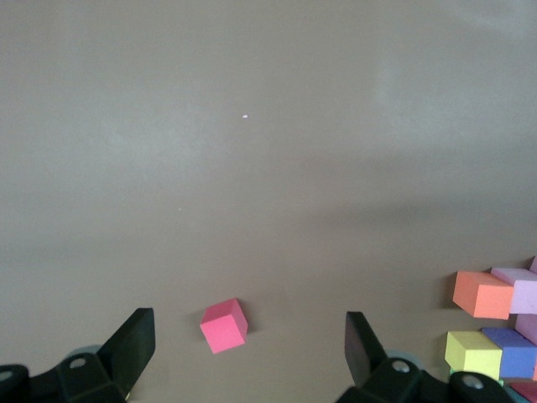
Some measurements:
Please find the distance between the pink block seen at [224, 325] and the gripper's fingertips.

Roughly 41.8 cm

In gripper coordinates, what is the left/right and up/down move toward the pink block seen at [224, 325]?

7.0 cm to the left, 17.5 cm down

